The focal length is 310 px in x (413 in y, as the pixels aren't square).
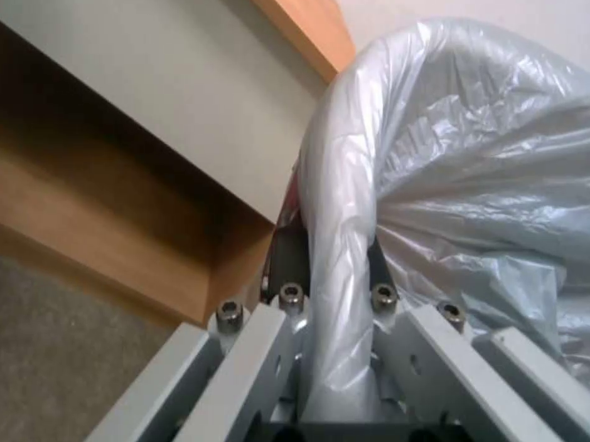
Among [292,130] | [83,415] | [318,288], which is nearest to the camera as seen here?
[318,288]

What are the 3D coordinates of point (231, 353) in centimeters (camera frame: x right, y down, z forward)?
(-1.6, 2.4, 7.5)

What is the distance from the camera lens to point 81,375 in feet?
1.354

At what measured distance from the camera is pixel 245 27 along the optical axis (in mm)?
252

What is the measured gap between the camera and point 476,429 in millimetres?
65

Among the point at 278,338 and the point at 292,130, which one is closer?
the point at 278,338

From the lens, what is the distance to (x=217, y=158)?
32.6cm

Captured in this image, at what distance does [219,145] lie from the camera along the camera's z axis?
318mm

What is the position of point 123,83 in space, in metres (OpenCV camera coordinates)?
(-0.154, -0.093, 0.272)

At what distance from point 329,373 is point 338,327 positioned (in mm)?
10

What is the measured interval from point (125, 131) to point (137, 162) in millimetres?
61

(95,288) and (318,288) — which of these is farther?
(95,288)

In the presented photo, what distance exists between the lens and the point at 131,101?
282 mm

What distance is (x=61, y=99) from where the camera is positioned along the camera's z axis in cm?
52.2

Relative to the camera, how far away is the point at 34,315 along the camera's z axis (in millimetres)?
408

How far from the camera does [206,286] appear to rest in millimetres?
536

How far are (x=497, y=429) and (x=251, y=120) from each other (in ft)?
0.920

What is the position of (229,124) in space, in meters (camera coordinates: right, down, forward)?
(-0.066, -0.073, 0.305)

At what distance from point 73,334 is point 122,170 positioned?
0.721 ft

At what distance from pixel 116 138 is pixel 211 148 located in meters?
0.352

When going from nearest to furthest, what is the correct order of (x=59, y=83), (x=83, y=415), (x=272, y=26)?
(x=272, y=26) → (x=83, y=415) → (x=59, y=83)

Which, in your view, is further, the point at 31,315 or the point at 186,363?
the point at 31,315

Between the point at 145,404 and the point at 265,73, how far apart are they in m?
0.247
